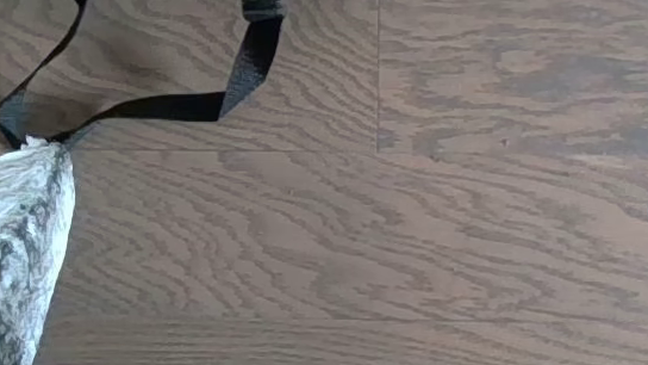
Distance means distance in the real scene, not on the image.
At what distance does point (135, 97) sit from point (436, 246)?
0.851ft

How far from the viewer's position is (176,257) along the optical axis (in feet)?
1.947

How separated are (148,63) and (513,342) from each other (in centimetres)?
35.3

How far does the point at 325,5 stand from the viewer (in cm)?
60.2

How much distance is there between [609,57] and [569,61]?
30mm

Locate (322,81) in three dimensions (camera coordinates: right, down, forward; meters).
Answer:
(-0.001, -0.076, 0.598)

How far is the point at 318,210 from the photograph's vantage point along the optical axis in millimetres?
593

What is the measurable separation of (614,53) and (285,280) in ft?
0.998

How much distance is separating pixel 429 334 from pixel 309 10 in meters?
0.265

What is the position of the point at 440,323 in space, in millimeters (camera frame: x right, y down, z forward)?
(89, 108, 585)

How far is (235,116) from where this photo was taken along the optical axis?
59.8cm

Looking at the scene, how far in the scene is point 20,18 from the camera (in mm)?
605

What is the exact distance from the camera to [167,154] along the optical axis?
0.598 m

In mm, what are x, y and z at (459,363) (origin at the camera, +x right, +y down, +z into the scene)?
(103, 138, 583)

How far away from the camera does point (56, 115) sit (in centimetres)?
60.0

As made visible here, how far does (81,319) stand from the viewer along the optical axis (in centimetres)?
59.3

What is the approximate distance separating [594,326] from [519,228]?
0.093 metres

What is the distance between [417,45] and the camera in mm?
598
